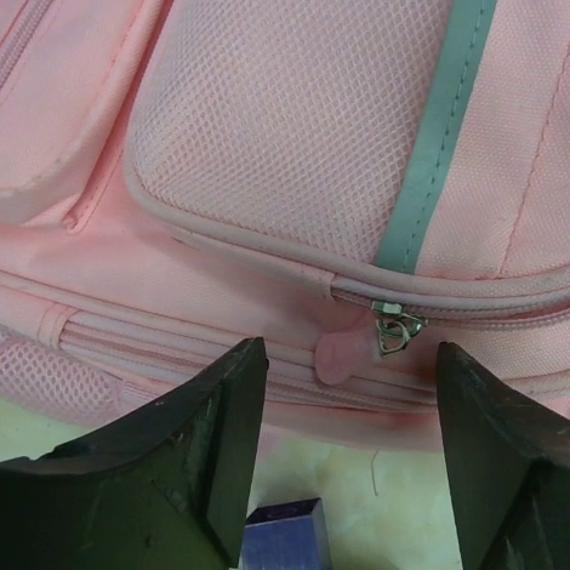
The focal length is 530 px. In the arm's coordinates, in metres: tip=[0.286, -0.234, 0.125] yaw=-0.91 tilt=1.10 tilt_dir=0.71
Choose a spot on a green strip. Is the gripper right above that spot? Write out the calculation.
Green strip: pixel (439, 148)
Spot straight below the gripper: (347, 356)
Offset right in the image ≈ 0.025 m
Offset up in the image ≈ 0.042 m
Image right, in the arm's axes = (cos(yaw), sin(yaw)) = (cos(-0.91), sin(-0.91)) = (0.614, -0.790)
Image up, in the arm's axes = (-sin(yaw), cos(yaw)) = (0.790, 0.614)
Move = offset right × image right + offset up × image up = 0.025 × (0.614, -0.790) + 0.042 × (0.790, 0.614) = (0.049, 0.006) m
New position = tip + move = (0.286, -0.234) + (0.049, 0.006) = (0.335, -0.228) m
Distance to move = √(0.049² + 0.006²) = 0.049 m
Lined up (within 0.02 m)? 0.049 ≥ 0.02, so no
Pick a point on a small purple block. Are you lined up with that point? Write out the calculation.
Small purple block: pixel (286, 552)
Spot straight below the gripper: (347, 356)
Offset right in the image ≈ -0.034 m
Offset up in the image ≈ -0.073 m
Image right, in the arm's axes = (cos(yaw), sin(yaw)) = (cos(-0.91), sin(-0.91)) = (0.614, -0.790)
Image up, in the arm's axes = (-sin(yaw), cos(yaw)) = (0.790, 0.614)
Move = offset right × image right + offset up × image up = -0.034 × (0.614, -0.790) + (-0.073) × (0.790, 0.614) = (-0.079, -0.018) m
New position = tip + move = (0.286, -0.234) + (-0.079, -0.018) = (0.207, -0.252) m
Distance to move = √((-0.079)² + (-0.018)²) = 0.081 m
Lined up (within 0.02 m)? 0.081 ≥ 0.02, so no
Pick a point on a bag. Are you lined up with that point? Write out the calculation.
Bag: pixel (147, 178)
Spot straight below the gripper: (347, 356)
Offset right in the image ≈ -0.052 m
Offset up in the image ≈ 0.046 m
Image right, in the arm's axes = (cos(yaw), sin(yaw)) = (cos(-0.91), sin(-0.91)) = (0.614, -0.790)
Image up, in the arm's axes = (-sin(yaw), cos(yaw)) = (0.790, 0.614)
Move = offset right × image right + offset up × image up = -0.052 × (0.614, -0.790) + 0.046 × (0.790, 0.614) = (0.004, 0.069) m
New position = tip + move = (0.286, -0.234) + (0.004, 0.069) = (0.290, -0.165) m
Distance to move = √(0.004² + 0.069²) = 0.069 m
Lined up (within 0.02 m)? 0.069 ≥ 0.02, so no
